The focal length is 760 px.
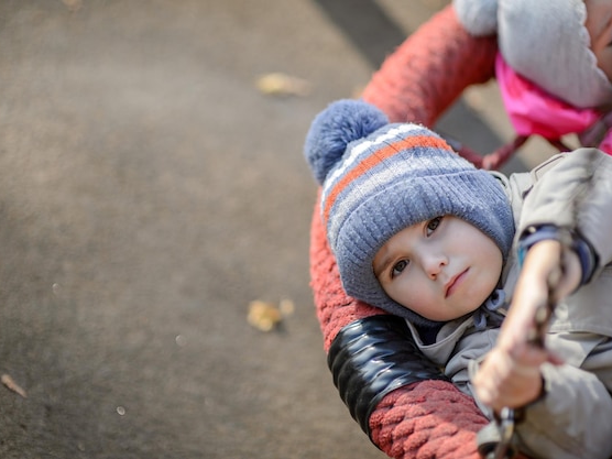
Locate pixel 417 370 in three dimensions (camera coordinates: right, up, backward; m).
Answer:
(0.28, -0.36, -1.94)

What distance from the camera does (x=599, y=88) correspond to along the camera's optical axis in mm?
2439

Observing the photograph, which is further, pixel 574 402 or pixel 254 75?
pixel 254 75

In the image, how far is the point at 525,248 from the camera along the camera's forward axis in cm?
153

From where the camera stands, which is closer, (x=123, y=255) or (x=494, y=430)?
(x=494, y=430)

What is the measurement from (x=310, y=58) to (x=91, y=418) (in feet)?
7.97

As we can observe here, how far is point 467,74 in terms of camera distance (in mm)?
2872

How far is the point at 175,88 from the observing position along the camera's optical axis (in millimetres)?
3906

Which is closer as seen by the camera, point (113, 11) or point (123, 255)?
point (123, 255)

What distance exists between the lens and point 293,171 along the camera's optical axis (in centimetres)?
368

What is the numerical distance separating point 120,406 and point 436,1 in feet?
10.4

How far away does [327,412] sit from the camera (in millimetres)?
2825

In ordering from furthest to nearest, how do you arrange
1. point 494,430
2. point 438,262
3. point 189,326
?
point 189,326, point 438,262, point 494,430

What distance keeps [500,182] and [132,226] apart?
1.73m

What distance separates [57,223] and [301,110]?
4.61 feet

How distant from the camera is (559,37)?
2.38 metres

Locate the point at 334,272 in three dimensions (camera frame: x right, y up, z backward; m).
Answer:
(0.08, -0.13, -2.26)

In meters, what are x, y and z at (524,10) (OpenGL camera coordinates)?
(0.70, 0.70, -2.45)

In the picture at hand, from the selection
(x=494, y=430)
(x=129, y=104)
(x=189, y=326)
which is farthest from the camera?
(x=129, y=104)

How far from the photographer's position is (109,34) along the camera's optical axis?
4087 mm

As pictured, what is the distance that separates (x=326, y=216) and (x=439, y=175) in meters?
0.33

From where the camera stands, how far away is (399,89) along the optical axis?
268 centimetres

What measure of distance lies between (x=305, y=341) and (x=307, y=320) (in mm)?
105
